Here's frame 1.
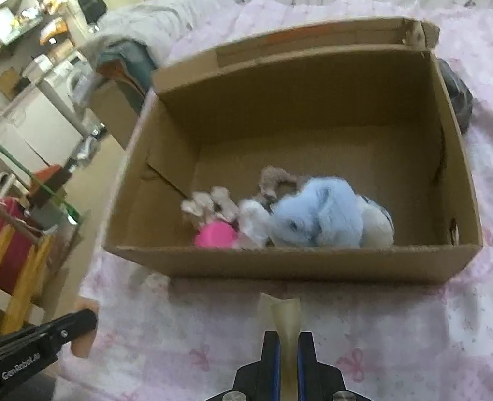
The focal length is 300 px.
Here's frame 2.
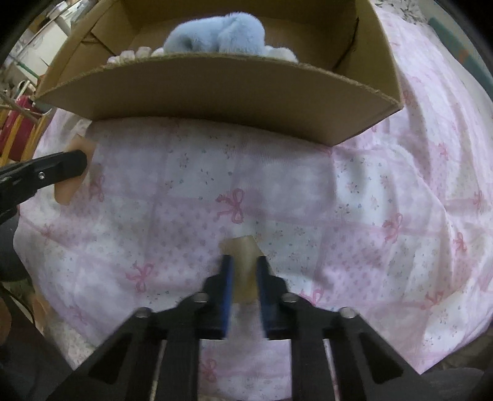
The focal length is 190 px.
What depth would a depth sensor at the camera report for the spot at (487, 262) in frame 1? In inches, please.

It's roughly 7.4 inches from the lens.

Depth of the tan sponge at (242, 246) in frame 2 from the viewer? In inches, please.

Maybe 4.8 inches.

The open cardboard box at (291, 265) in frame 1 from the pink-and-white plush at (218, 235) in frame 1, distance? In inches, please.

approx 3.8 inches

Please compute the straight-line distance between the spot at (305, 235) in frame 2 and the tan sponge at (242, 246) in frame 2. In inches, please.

About 1.7 inches, straight-line.

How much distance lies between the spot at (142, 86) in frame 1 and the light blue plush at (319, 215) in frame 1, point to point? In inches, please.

approx 21.7 inches

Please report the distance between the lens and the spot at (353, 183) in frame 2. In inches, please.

About 4.8 inches.

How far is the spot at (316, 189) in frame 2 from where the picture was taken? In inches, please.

The spot at (316, 189) in frame 2 sits about 4.9 inches away.

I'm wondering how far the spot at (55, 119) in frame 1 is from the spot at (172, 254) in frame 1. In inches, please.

roughly 110.4 inches

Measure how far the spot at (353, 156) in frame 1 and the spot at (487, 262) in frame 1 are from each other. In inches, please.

I get 6.6 inches.

